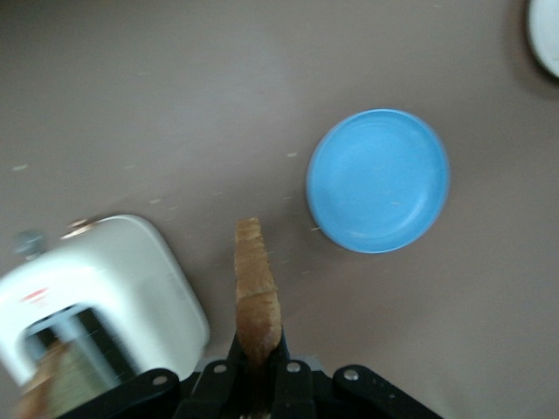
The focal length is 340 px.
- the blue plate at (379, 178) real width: 20.5 centimeters
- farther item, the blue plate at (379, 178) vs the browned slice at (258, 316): the blue plate
